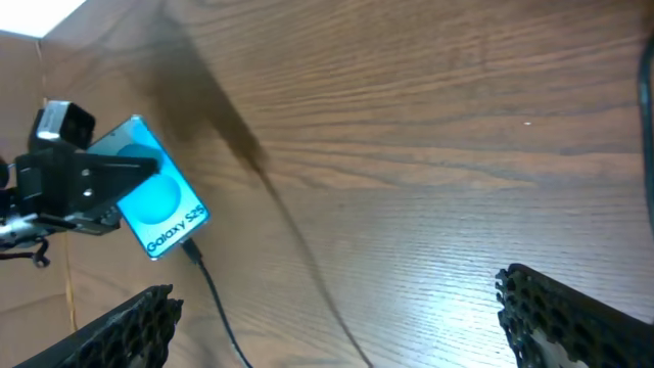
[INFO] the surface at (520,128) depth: 231 millimetres
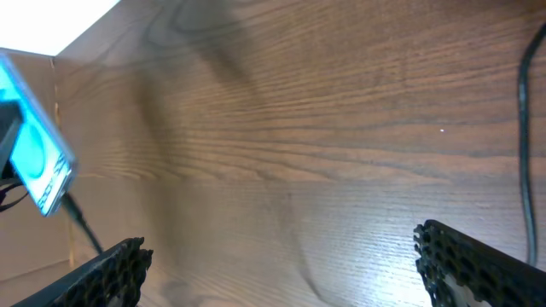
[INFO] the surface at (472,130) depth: 215 millimetres
